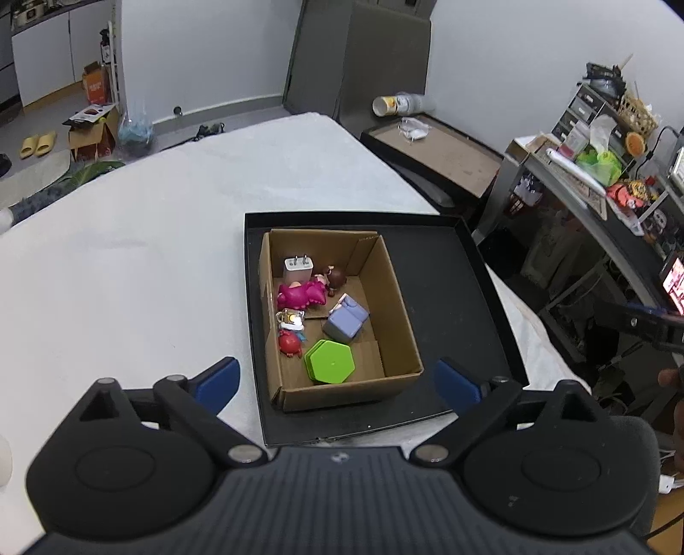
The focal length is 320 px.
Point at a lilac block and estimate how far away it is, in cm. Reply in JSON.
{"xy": [345, 319], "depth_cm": 40.1}
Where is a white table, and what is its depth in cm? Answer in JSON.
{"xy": [128, 265], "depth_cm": 42.7}
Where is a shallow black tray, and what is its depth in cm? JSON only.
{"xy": [479, 299], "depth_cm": 54.8}
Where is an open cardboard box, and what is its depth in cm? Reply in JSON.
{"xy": [398, 299], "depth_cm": 38.2}
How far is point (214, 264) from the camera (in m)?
0.465
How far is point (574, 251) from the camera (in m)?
0.718
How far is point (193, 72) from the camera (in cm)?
119.6
